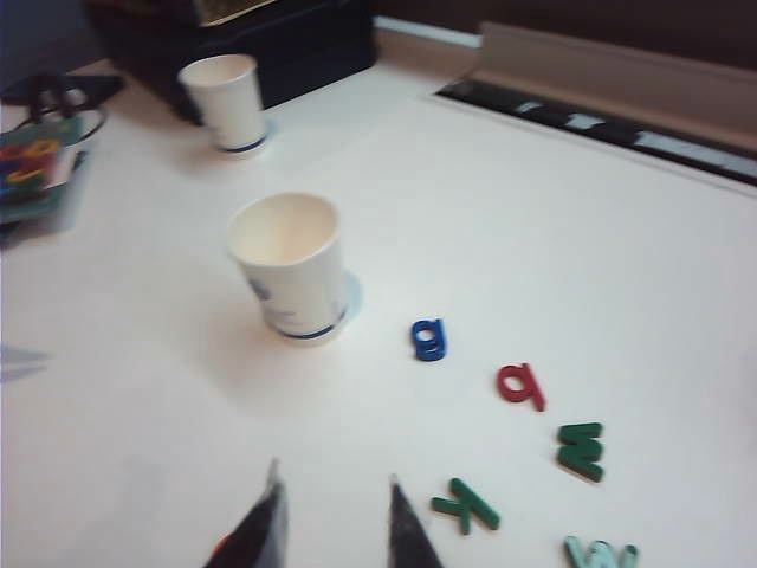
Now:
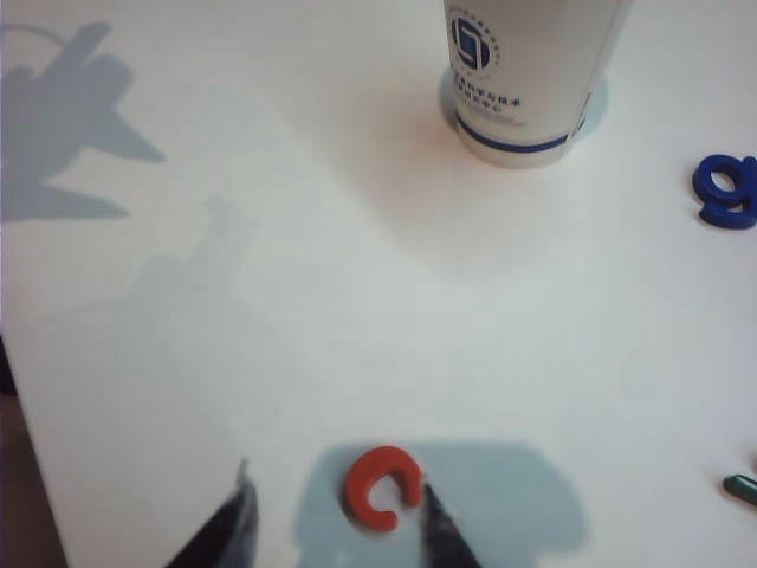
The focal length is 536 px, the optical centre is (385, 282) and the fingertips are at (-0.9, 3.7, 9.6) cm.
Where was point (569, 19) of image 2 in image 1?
[300, 274]
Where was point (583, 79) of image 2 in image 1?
[324, 297]
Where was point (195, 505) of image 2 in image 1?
out of view
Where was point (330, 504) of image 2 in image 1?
out of view
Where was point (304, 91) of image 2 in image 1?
[171, 322]
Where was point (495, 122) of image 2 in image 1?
[287, 324]
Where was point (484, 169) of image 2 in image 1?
[292, 350]
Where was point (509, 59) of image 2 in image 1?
[279, 294]
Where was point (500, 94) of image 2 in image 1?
[283, 311]
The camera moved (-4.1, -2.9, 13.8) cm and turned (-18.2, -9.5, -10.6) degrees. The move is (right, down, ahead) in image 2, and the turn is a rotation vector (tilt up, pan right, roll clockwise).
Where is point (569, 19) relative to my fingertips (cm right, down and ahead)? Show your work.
Match in image 1: (300, 274)
Lens distortion: small
With the camera's turn undone = (300, 274) rotated by (18.2, 9.5, 10.6) degrees = (407, 90)
Parallax in x = 407 - 569 = -162 px
Pixels from centre = 407 - 385 = 22 px
Depth = (focal length * move right - pixels from centre * move ahead) / parallax = (536 * (-4.1) - 22 * 13.8) / (-162) = (-2197.6 - 303.6) / (-162) = -2501.2 / (-162) = 15.4 cm
Right of the camera = (x - centre x) * depth / focal length = (569 - 385) * 15.4 / 536 = 5.3 cm
Down from the camera = (y - centre y) * depth / focal length = (19 - 282) * 15.4 / 536 = -7.6 cm
From the fingertips = (right, down, depth) - fingertips = (5.3, -7.6, 15.4) - (-0.9, 3.7, 9.6) = (6.2, -11.3, 5.8) cm
Is that point where the fingertips would close? no
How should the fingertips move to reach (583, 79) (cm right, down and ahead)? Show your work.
Match in image 1: (324, 297)
Lens distortion: small
With the camera's turn undone = (324, 297) rotated by (18.2, 9.5, 10.6) degrees = (427, 119)
Parallax in x = 427 - 583 = -156 px
Pixels from centre = 427 - 385 = 42 px
Depth = (focal length * move right - pixels from centre * move ahead) / parallax = (536 * (-4.1) - 42 * 13.8) / (-156) = (-2197.6 - 579.6) / (-156) = -2777.2 / (-156) = 17.8 cm
Right of the camera = (x - centre x) * depth / focal length = (583 - 385) * 17.8 / 536 = 6.6 cm
Down from the camera = (y - centre y) * depth / focal length = (79 - 282) * 17.8 / 536 = -6.7 cm
From the fingertips = (right, down, depth) - fingertips = (6.6, -6.7, 17.8) - (-0.9, 3.7, 9.6) = (7.5, -10.4, 8.2) cm
Is that point where the fingertips would close? no
